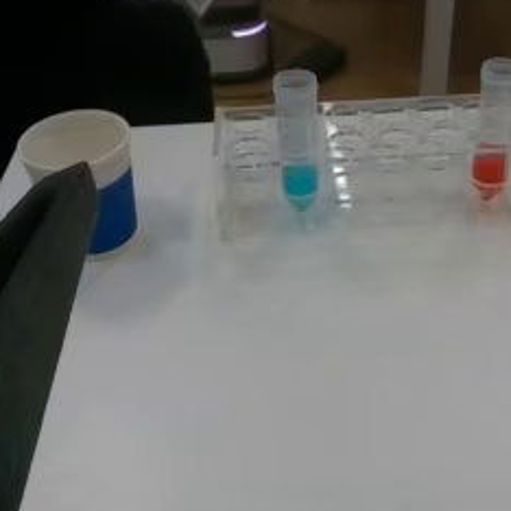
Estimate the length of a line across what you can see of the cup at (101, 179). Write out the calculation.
Real span ≈ 9.8 cm
Opposite edges: (51, 116), (137, 224)
Apparent span = √((137 − 51)² + (224 − 116)²) = 138 px
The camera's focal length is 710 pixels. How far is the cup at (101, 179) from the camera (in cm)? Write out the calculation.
Distance = focal length × real span ÷ apparent span = 710 × 9.8 ÷ 138 = 50.4 cm
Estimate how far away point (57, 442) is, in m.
0.407
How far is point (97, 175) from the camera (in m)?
0.475
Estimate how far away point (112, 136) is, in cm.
49.7
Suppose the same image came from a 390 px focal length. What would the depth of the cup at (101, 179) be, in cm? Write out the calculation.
Distance = focal length × real span ÷ apparent span = 390 × 9.8 ÷ 138 = 27.7 cm
